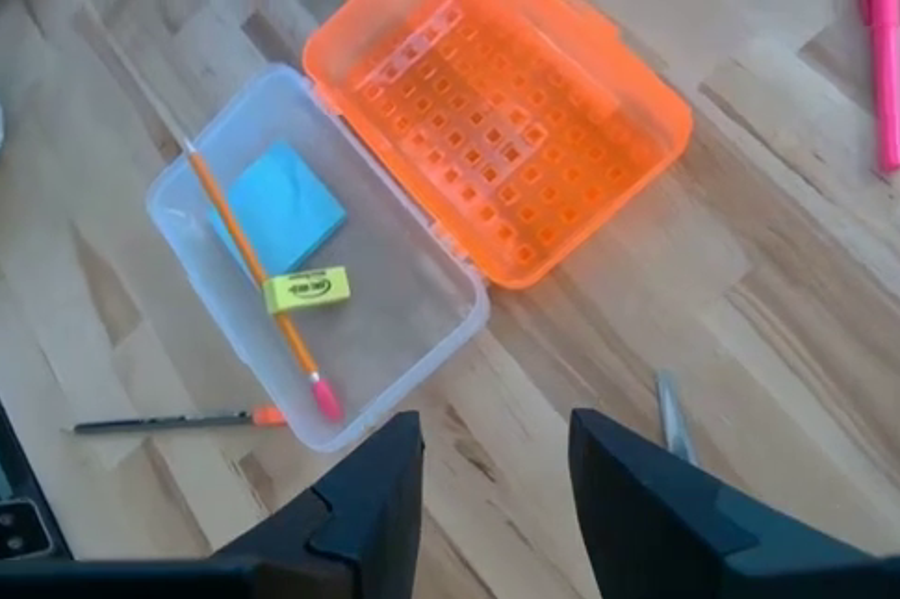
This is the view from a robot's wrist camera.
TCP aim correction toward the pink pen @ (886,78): Right 8 in; up 3 in.
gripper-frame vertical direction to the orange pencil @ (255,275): Down.
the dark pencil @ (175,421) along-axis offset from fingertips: 10 in.
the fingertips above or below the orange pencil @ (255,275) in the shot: Below.
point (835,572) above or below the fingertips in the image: Below.
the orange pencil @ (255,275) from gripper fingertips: 12 in.
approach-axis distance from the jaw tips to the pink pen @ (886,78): 9 in.
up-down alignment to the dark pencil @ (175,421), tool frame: Down 5 in.
